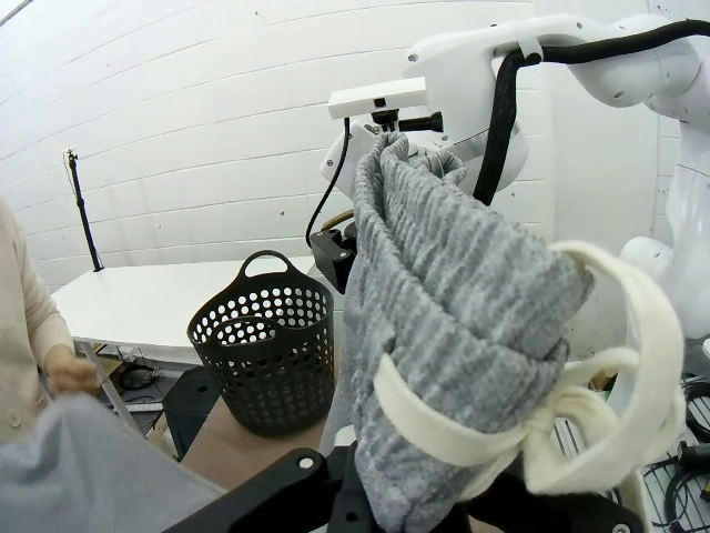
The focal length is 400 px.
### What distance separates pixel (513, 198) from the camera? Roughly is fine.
1.5 metres

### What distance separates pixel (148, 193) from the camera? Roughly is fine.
1.8 metres

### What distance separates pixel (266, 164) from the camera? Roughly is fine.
1.6 metres

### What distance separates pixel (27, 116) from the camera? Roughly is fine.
1.7 metres

